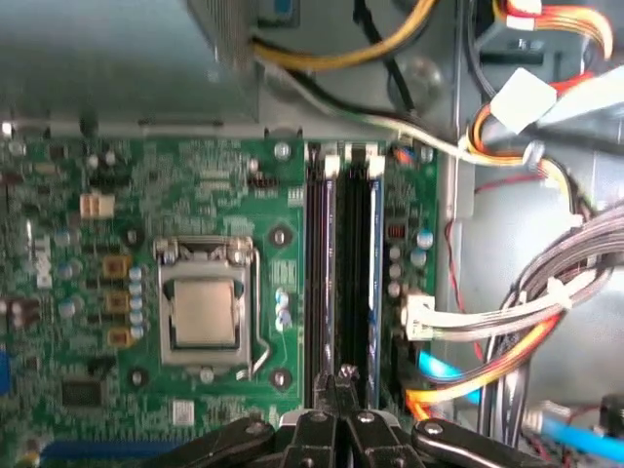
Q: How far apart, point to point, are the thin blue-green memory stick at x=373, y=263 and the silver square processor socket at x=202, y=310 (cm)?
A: 8.9 centimeters
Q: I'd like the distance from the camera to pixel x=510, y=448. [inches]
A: 3.4 inches
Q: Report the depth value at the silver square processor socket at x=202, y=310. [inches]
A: 7.7 inches
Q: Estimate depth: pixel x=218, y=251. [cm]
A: 19.6 centimeters
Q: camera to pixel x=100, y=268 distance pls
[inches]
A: 7.8 inches
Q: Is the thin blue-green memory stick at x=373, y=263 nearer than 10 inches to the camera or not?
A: yes
